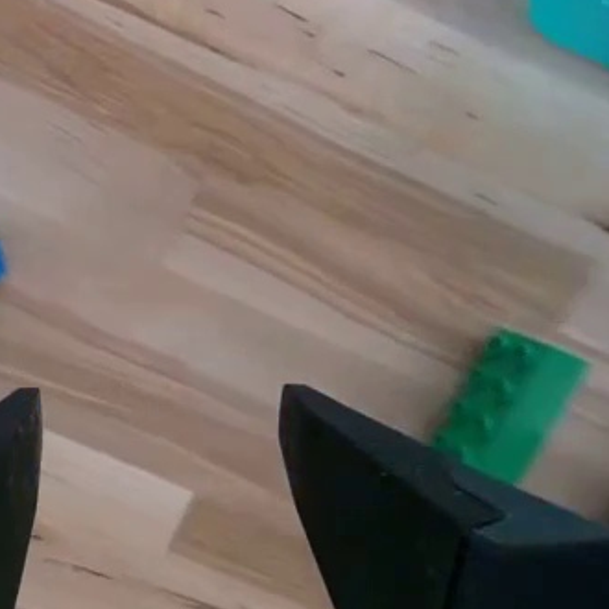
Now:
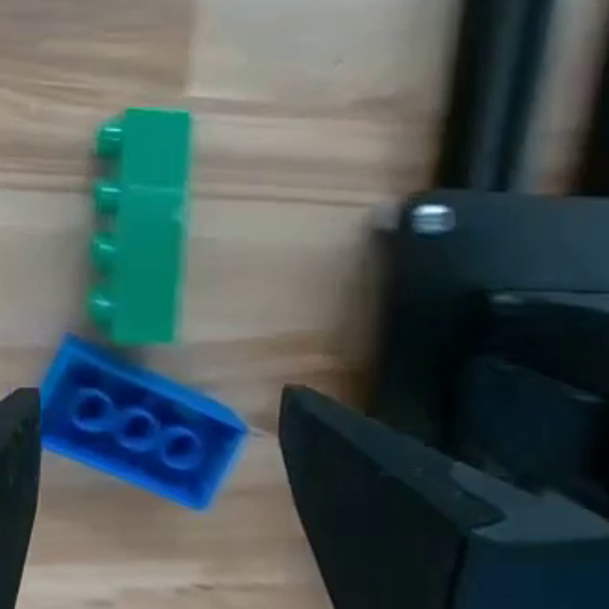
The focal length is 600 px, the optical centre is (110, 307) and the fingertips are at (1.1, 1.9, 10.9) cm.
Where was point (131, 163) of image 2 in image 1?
[536, 379]
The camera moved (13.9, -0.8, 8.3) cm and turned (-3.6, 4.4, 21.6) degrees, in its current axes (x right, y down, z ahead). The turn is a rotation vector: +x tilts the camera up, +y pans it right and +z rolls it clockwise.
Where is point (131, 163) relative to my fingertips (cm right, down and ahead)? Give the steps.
Same point in image 1: (536, 379)
Lens distortion: small
Without the rotation = (536, 379) rotated by (3.6, -4.4, -21.6) degrees = (462, 194)
Parallax in x = 462 − 131 = 331 px
Pixels from centre = 462 − 110 = 352 px
Depth = (focal length × move right − pixels from centre × move ahead) ÷ parallax = (600 × 13.9 − 352 × 8.3) ÷ 331 = (8340 − 2921.6) ÷ 331 = 5418.4 ÷ 331 = 16.4 cm
Right of the camera = (x − centre x) × depth ÷ focal length = (131 − 110) × 16.4 ÷ 600 = 0.6 cm
Down from the camera = (y − centre y) × depth ÷ focal length = (163 − 307) × 16.4 ÷ 600 = -3.9 cm
Offset = (right, down, depth) − fingertips = (0.6, -3.9, 16.4) − (1.1, 1.9, 10.9) = (-0.5, -5.8, 5.5) cm
Between the fingers? no
